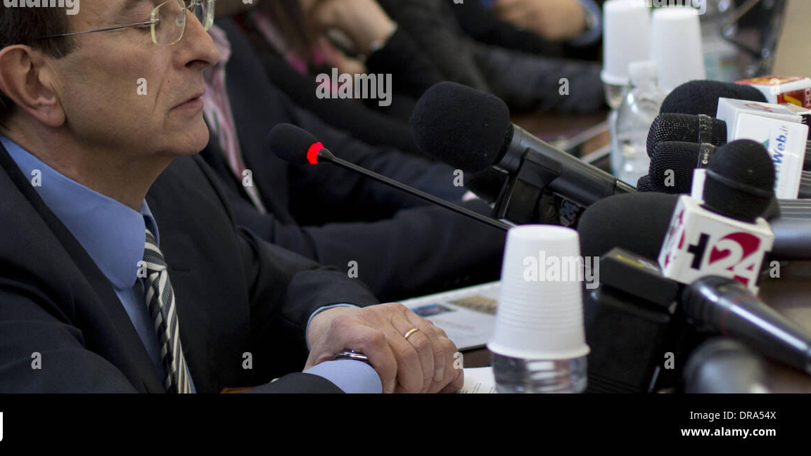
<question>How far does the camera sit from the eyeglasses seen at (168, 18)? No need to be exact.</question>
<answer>54 inches</answer>
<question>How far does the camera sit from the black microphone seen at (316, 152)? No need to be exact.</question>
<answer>51 inches</answer>
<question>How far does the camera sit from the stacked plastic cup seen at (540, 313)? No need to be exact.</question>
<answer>38 inches</answer>
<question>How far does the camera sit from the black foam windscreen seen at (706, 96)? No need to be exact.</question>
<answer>50 inches</answer>
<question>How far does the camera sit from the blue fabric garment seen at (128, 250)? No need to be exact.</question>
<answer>53 inches</answer>
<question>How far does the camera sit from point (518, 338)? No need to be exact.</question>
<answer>39 inches</answer>
